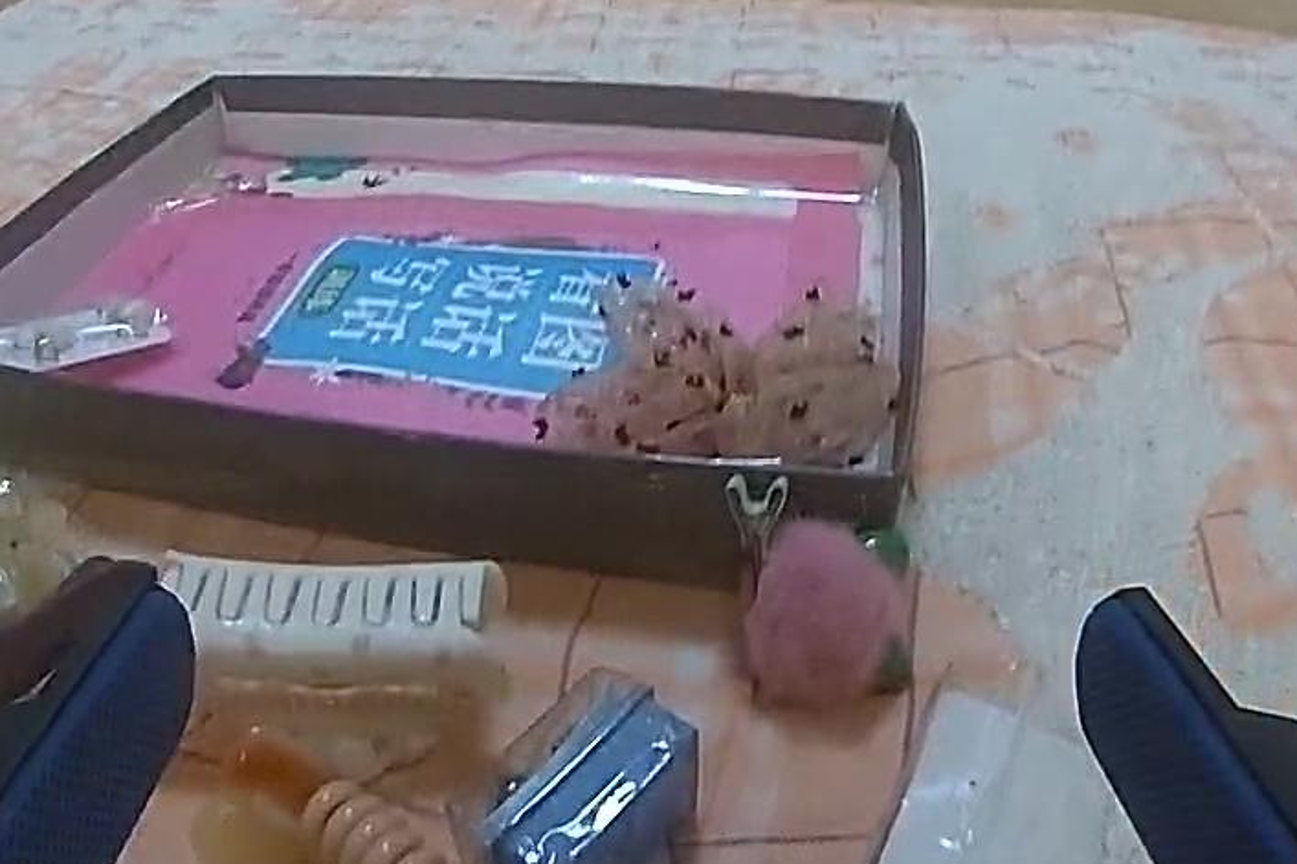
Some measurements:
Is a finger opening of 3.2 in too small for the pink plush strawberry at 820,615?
no
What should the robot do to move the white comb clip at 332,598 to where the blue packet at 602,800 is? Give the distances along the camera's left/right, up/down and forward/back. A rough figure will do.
2 in to the right; 1 in down; 1 in back
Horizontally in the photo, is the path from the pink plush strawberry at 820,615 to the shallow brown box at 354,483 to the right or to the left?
left
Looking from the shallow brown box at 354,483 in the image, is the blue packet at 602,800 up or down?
down
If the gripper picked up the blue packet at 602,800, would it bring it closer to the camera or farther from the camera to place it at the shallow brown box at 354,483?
farther
